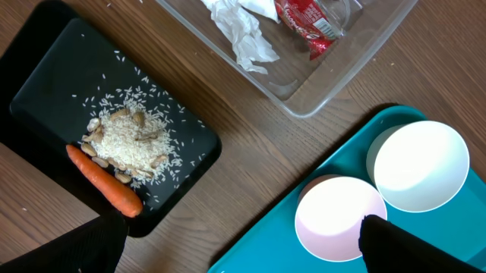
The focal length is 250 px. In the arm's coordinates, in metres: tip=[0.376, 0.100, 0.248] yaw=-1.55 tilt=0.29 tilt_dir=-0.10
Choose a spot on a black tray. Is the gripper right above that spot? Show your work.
Black tray: at (45, 83)
Where the gripper would land: (237, 130)
Gap right in the image ≈ -0.254 m
Gap up in the image ≈ 0.061 m
Image right, in the arm's axes = (cos(yaw), sin(yaw)) = (cos(-1.55), sin(-1.55)) = (0.021, -1.000)
Image up, in the arm's axes = (-sin(yaw), cos(yaw)) = (1.000, 0.021)
Move = gap right · image right + gap up · image up = -0.254 · (0.021, -1.000) + 0.061 · (1.000, 0.021) = (0.056, 0.255) m
Target = tip + move = (0.376, 0.100) + (0.056, 0.255) = (0.432, 0.355) m
Length of the move = √(0.056² + 0.255²) = 0.261 m
Lined up (within 0.02 m)? 0.261 ≥ 0.02, so no
